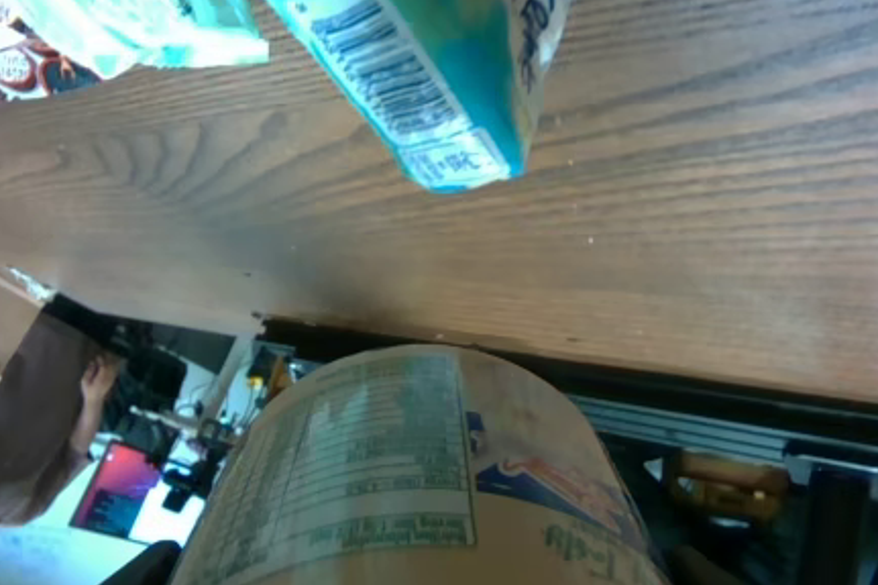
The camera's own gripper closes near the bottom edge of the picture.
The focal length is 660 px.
At what distance from the camera does the teal packet at <434, 43> appear (millimetres)? -> 101 mm
Are the gripper and the teal packet at <434, 43> aligned to within 30 mm? -> no
